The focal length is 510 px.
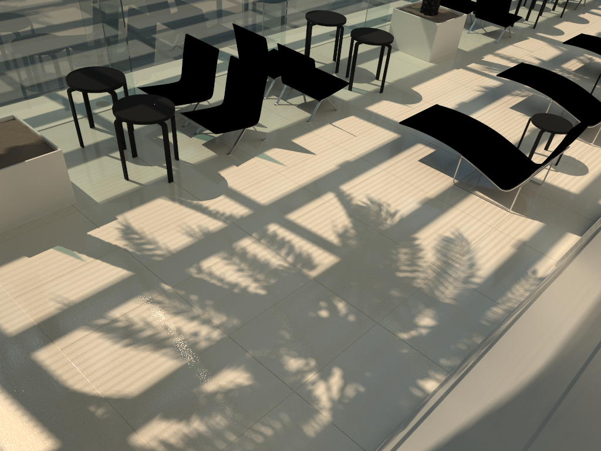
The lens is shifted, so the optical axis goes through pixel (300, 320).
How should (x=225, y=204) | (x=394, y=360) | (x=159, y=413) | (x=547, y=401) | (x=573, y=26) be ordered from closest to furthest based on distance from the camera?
(x=547, y=401) < (x=159, y=413) < (x=394, y=360) < (x=225, y=204) < (x=573, y=26)

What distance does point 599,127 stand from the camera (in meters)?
8.20

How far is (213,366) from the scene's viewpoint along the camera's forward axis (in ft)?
14.1

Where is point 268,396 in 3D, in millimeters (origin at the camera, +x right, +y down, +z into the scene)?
(-259, 611, 4150)

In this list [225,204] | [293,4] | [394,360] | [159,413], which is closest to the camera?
[159,413]

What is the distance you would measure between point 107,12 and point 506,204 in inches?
216

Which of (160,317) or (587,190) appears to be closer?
(160,317)

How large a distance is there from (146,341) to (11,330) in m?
1.15

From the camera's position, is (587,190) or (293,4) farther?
(293,4)

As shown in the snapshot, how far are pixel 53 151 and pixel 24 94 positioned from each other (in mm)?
1679

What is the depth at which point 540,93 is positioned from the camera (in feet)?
29.3

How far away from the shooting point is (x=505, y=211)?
6.30 m

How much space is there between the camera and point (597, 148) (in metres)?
7.68

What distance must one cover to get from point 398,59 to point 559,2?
6.89 m

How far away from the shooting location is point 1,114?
20.4ft

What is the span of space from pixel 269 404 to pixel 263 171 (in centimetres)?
349

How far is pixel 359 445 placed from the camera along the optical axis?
391cm

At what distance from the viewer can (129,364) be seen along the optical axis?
4250 mm

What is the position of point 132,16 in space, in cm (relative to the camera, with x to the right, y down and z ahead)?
(-221, -401, 673)

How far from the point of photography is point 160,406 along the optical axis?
4.00 metres

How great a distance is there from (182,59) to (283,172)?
9.20ft

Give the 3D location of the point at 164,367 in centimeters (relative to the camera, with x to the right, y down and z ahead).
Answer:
(-114, 39, 426)

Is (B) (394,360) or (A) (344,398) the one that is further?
(B) (394,360)
